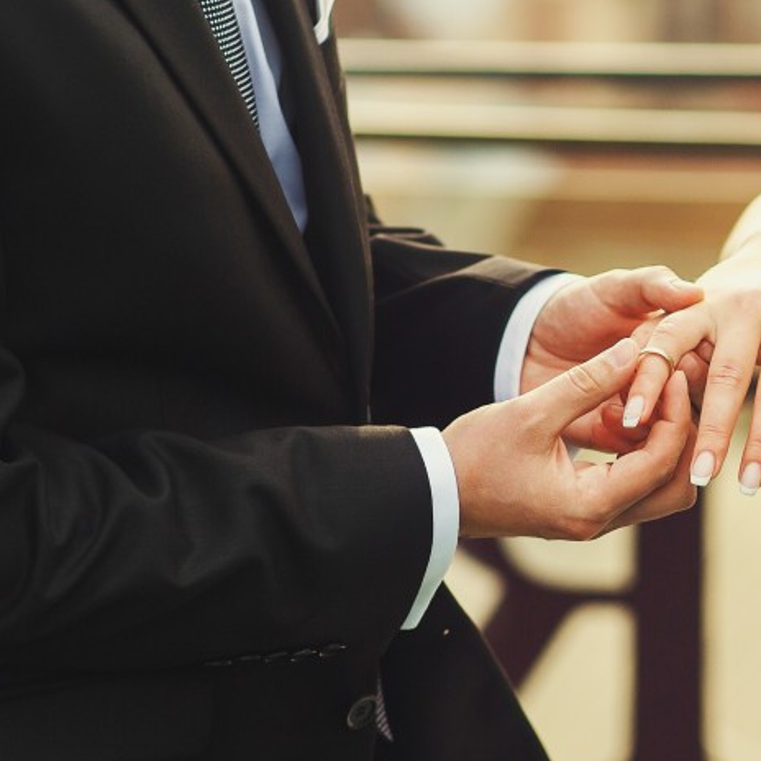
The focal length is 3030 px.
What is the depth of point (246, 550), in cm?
140.8
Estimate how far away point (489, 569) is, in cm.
235.7
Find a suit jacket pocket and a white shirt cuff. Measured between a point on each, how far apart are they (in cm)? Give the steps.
Suit jacket pocket: pixel (45, 733), depth ~ 144.0 cm
White shirt cuff: pixel (437, 517), depth ~ 145.8 cm
Gap across the image ~ 21.2 cm
Depth gap = 145.8 - 144.0 = 1.8 cm
Straight-line distance = sqrt(gap across the image**2 + depth gap**2) = sqrt(21.2**2 + 1.8**2) = 21.3 cm
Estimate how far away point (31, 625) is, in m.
1.39
